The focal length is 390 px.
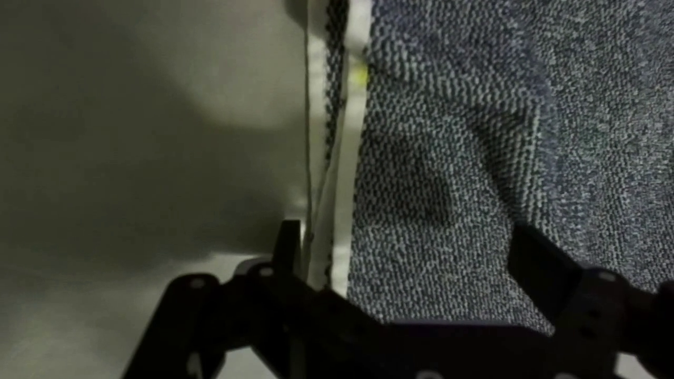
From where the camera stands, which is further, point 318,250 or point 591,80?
point 591,80

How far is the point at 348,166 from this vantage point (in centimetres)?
14.8

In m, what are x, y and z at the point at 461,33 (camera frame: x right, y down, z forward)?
(0.048, -0.061, 0.150)

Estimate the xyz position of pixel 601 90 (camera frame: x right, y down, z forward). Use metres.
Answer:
(0.141, -0.054, 0.207)

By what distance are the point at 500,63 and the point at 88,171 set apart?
15.5 centimetres

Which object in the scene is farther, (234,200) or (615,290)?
(234,200)

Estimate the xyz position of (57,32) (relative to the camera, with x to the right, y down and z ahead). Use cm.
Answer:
(-8.7, -5.0, 12.1)

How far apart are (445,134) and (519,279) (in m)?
0.07

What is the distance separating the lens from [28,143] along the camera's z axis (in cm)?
12.3

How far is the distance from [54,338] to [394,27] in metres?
0.16

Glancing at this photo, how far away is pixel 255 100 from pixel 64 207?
7.5cm

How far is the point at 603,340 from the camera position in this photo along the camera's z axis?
0.270 ft

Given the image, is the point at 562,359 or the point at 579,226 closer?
the point at 562,359

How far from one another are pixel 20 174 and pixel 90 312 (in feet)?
0.17

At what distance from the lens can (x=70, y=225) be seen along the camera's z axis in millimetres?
131

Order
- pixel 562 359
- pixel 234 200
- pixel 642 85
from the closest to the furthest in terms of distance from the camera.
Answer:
pixel 562 359, pixel 234 200, pixel 642 85

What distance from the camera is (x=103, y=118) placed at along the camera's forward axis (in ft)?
0.43

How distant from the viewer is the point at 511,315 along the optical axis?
203 millimetres

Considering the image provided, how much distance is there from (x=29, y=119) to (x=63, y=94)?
1.3cm

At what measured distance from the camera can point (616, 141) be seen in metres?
0.22

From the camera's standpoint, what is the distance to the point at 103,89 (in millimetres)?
128

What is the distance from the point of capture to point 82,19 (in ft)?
0.40

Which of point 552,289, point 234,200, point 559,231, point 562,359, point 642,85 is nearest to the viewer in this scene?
point 562,359
